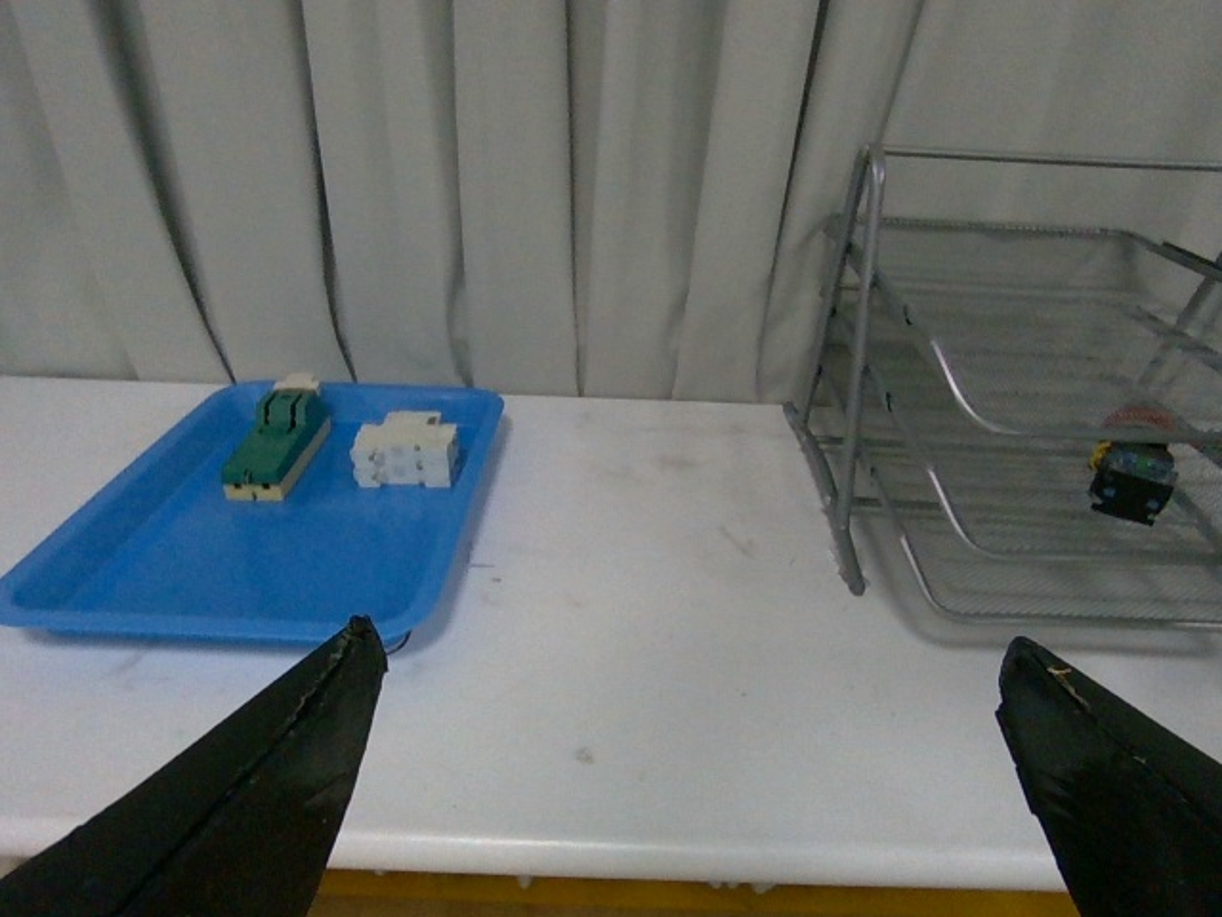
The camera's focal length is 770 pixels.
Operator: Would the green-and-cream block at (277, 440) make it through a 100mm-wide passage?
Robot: yes
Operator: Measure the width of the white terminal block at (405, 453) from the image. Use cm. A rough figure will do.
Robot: I'd estimate 8cm.
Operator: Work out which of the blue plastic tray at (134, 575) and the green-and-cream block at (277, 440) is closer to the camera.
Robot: The blue plastic tray is nearer.
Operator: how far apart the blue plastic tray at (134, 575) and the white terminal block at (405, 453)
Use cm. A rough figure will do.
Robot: approx 20cm
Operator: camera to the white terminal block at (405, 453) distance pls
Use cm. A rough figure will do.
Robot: Approximately 59cm.
